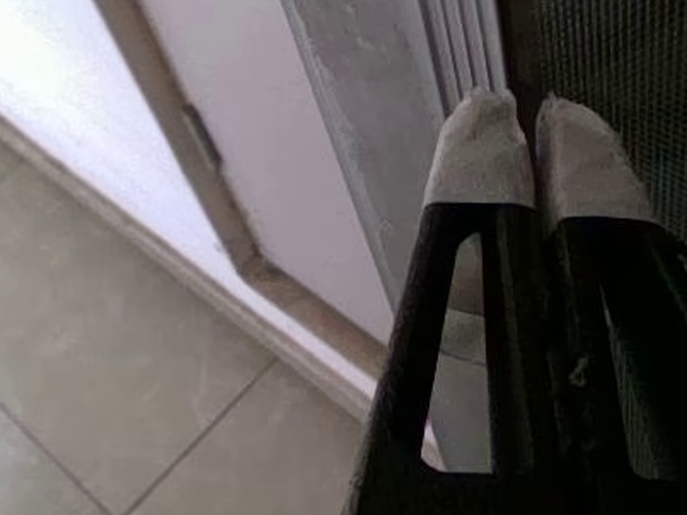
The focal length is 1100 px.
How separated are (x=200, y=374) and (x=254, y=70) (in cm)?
69.6

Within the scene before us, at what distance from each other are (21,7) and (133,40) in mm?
220

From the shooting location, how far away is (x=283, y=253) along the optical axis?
4.246ft

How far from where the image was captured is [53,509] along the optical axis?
1.487 metres

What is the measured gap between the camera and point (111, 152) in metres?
1.416

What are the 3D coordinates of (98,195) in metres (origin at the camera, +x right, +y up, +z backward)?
(-0.359, 0.094, -1.656)

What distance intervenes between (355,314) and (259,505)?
315 millimetres

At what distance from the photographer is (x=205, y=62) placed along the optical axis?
3.314 feet

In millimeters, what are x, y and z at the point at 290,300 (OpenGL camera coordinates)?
(-62, -51, -1351)

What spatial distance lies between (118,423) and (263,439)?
0.682ft

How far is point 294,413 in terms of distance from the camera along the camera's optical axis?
148.2 cm

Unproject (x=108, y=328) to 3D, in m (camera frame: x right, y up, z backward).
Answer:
(-0.333, -0.098, -1.616)

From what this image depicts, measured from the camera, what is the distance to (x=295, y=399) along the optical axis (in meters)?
1.490

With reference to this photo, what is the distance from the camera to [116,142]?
1337mm

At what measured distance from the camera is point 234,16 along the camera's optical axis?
887 millimetres

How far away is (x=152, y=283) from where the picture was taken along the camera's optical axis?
5.374 ft
